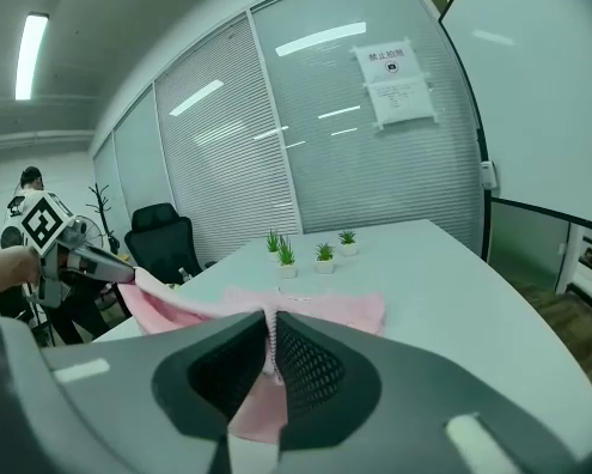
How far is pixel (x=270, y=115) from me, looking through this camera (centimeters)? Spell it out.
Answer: Ninety-four centimetres
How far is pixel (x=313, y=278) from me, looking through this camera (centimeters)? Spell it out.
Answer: Fifty-four centimetres
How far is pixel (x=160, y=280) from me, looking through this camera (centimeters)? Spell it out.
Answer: One hundred twelve centimetres
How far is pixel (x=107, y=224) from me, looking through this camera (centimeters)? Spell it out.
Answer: One hundred seventy-eight centimetres
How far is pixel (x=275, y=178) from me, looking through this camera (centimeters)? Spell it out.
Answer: One hundred six centimetres
